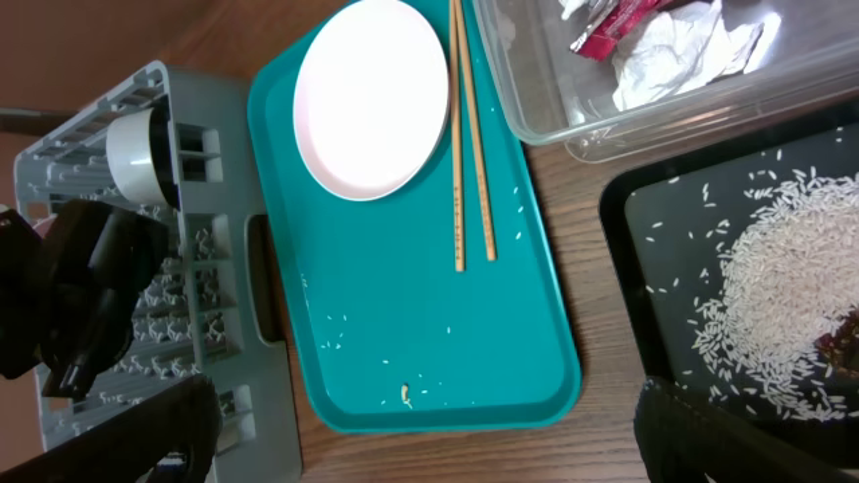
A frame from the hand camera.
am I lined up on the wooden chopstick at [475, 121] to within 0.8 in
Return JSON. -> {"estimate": false}
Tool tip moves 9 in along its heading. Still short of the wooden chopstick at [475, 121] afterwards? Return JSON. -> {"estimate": true}
